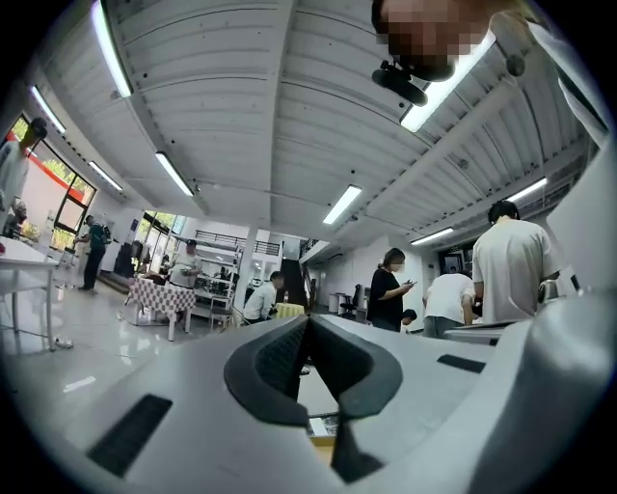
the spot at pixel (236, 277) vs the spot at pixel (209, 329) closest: The spot at pixel (209, 329).
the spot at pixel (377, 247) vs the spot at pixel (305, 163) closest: The spot at pixel (305, 163).
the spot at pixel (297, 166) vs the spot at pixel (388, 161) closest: The spot at pixel (388, 161).
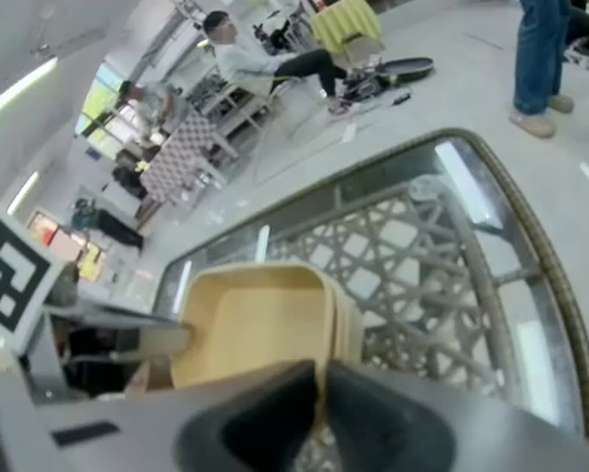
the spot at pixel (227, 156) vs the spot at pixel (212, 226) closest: The spot at pixel (212, 226).
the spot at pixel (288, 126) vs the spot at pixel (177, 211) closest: The spot at pixel (288, 126).
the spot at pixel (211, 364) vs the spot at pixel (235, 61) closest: The spot at pixel (211, 364).
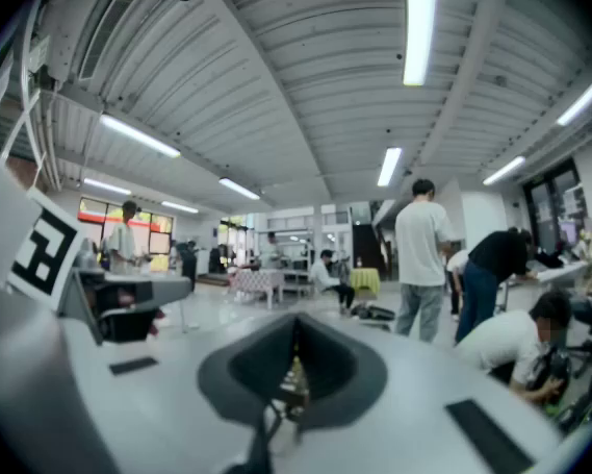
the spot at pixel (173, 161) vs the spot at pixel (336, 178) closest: The spot at pixel (173, 161).
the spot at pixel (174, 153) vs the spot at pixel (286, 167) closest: The spot at pixel (174, 153).
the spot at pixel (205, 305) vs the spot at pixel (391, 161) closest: The spot at pixel (391, 161).
